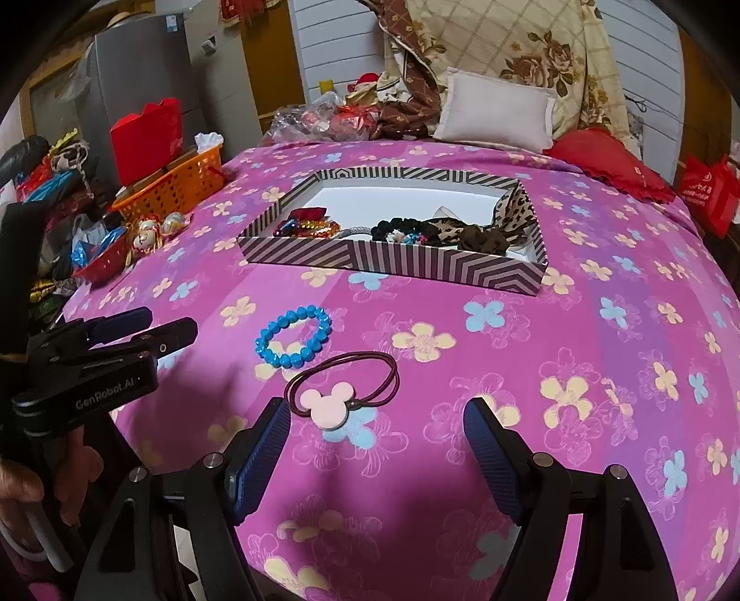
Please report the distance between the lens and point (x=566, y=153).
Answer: Roughly 55.0 centimeters.
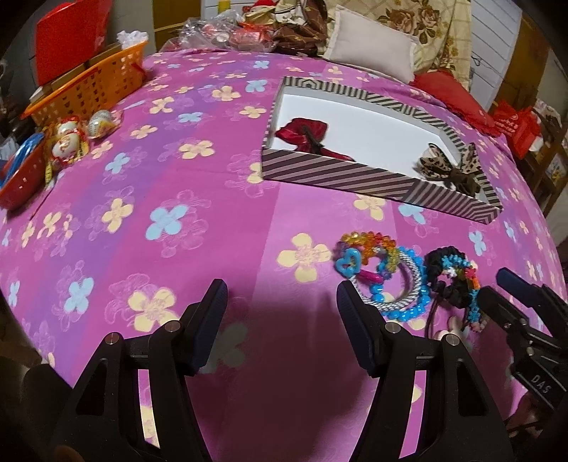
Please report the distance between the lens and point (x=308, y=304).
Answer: Roughly 14.5 centimeters.
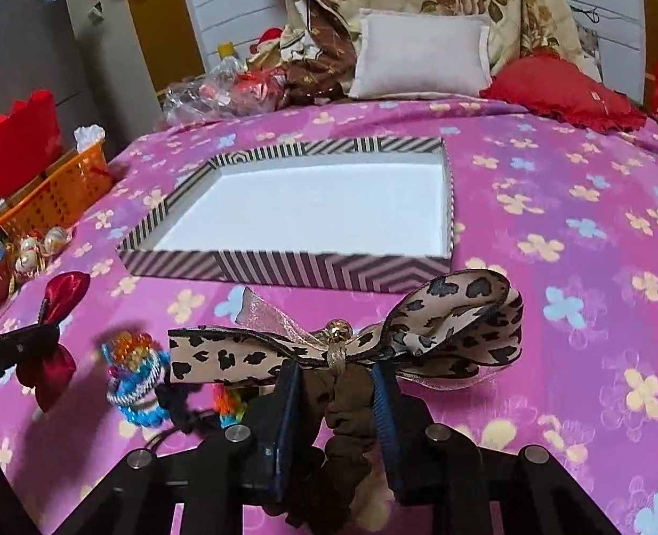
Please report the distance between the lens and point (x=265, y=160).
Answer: Roughly 44.0 centimeters.
